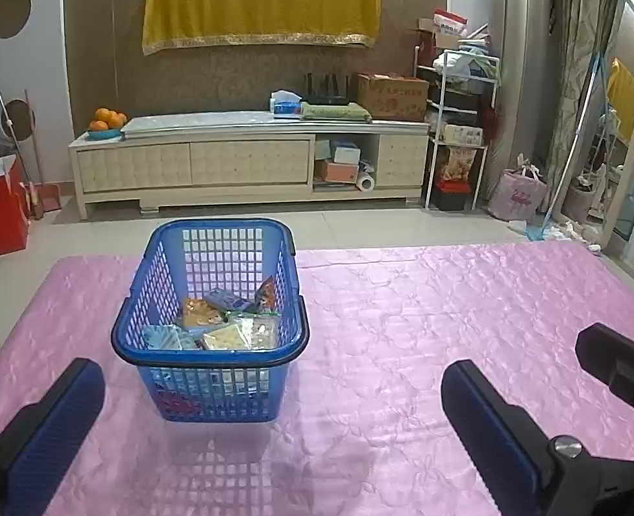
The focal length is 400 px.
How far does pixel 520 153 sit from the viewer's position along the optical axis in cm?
186.8

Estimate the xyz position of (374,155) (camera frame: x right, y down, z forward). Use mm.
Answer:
(280, -480, 1831)

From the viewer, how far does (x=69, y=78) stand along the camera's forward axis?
1606 mm

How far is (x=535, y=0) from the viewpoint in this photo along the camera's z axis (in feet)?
4.80

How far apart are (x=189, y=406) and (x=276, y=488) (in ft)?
0.39

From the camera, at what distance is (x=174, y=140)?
1.57 m

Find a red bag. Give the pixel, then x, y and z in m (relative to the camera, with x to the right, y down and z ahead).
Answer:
[3,214], at (-1.289, -0.173, 1.264)

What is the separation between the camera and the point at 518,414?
3.19 inches

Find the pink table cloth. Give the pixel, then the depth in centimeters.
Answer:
[381,392], 44.2 centimeters

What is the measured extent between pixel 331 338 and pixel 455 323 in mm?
191

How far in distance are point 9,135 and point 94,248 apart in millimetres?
927

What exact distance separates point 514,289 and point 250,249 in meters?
0.46

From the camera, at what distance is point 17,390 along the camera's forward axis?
0.36 meters

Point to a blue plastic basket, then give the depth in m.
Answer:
(141,334), 0.367 m

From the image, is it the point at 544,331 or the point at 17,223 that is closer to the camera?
the point at 544,331

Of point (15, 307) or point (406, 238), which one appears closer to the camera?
point (15, 307)

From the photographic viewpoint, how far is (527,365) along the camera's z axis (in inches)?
18.97

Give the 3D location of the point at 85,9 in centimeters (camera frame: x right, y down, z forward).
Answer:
(-111.1, -123.5, 143.2)

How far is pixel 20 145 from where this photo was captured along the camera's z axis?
5.328 feet

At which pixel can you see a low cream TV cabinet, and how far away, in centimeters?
[252, 162], 170.4 centimeters

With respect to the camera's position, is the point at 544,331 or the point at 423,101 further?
the point at 423,101
